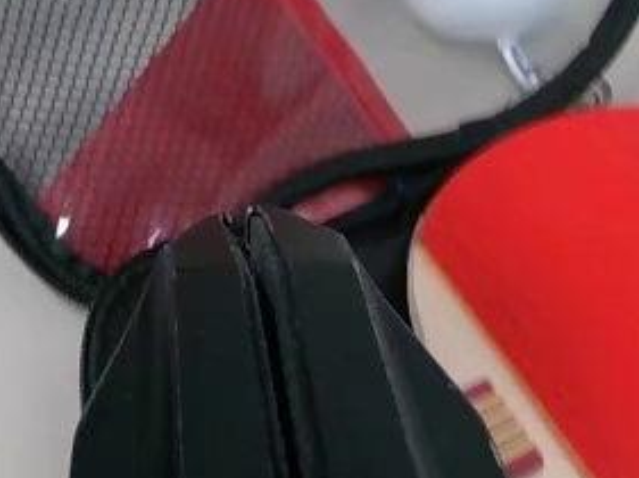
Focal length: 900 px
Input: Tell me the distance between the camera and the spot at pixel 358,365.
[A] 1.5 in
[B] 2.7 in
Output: [B]
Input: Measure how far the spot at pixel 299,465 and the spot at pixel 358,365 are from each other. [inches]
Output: 0.4 in.
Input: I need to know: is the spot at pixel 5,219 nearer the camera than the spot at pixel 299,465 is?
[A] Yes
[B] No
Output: [B]
